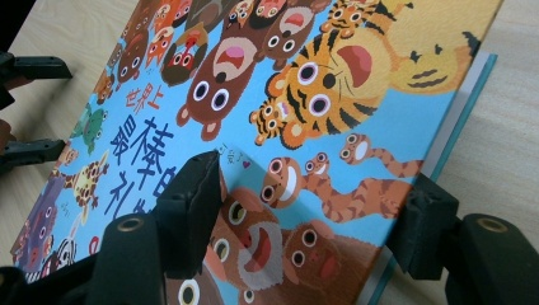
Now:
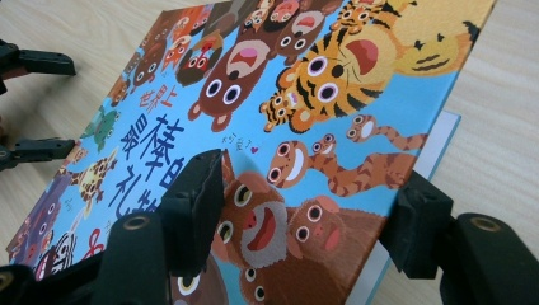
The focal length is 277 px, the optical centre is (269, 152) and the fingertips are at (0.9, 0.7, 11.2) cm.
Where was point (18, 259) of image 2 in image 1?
[22, 263]
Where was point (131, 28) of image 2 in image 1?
[117, 22]
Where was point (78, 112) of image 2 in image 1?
[73, 114]
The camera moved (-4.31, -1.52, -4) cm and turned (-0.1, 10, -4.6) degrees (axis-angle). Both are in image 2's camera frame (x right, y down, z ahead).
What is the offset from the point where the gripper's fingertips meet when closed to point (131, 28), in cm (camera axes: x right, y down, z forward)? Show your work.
In image 1: (117, 22)
Lens distortion: small
Without the rotation = (117, 22) rotated by (0.1, -10, 4.6) degrees = (60, -10)
Disparity in x = 60 - 131 = -71 px
Pixels from centre = 60 - 269 = -209 px
Depth = (focal length * move right - pixels from centre * move ahead) / disparity = (277 * (-4.31) - (-209) * (-4)) / (-71) = (-1193.87 - 836) / (-71) = -2029.87 / (-71) = 28.6 cm
Right of the camera = (x - centre x) * depth / focal length = (131 - 269) * 28.6 / 277 = -14.2 cm
Down from the camera = (y - centre y) * depth / focal length = (28 - 152) * 28.6 / 277 = -12.8 cm
Offset = (right, down, depth) - fingertips = (-14.2, -12.8, 28.6) - (0.9, 0.7, 11.2) = (-15.1, -13.5, 17.4) cm
If I closed now, would that point be between the fingertips? no
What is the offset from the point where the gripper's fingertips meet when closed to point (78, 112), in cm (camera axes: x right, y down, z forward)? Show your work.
In image 1: (73, 114)
Lens distortion: small
Without the rotation = (73, 114) rotated by (0.1, -10, 4.6) degrees = (-6, 87)
Disparity in x = -6 - 78 = -84 px
Pixels from centre = -6 - 269 = -275 px
Depth = (focal length * move right - pixels from centre * move ahead) / disparity = (277 * (-4.31) - (-275) * (-4)) / (-84) = (-1193.87 - 1100) / (-84) = -2293.87 / (-84) = 27.3 cm
Right of the camera: about -19.0 cm
Down from the camera: about -4.0 cm
Offset = (right, down, depth) - fingertips = (-19.0, -4.0, 27.3) - (0.9, 0.7, 11.2) = (-19.9, -4.7, 16.1) cm
If I closed now, would that point be between the fingertips? no
